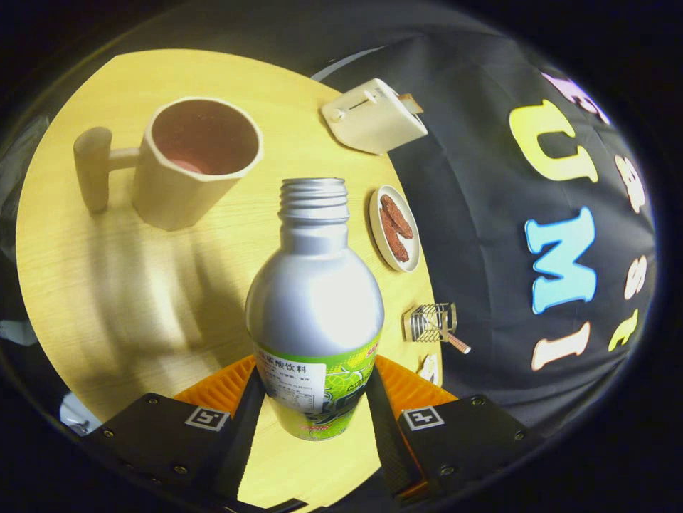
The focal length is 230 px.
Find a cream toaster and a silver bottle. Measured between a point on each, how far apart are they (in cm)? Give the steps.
Cream toaster: at (373, 115), depth ≈ 34.6 cm
Silver bottle: at (314, 299), depth ≈ 8.2 cm
Offset across the image ≈ 36.0 cm
Depth offset = 34.6 − 8.2 = 26.4 cm
Total distance = √(offset across the image² + depth offset²) = √(36.0² + 26.4²) = 44.6 cm
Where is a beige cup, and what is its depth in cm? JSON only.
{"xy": [196, 161], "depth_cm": 18.9}
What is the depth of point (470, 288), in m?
0.64
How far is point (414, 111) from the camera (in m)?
0.40
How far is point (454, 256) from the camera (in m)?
0.66
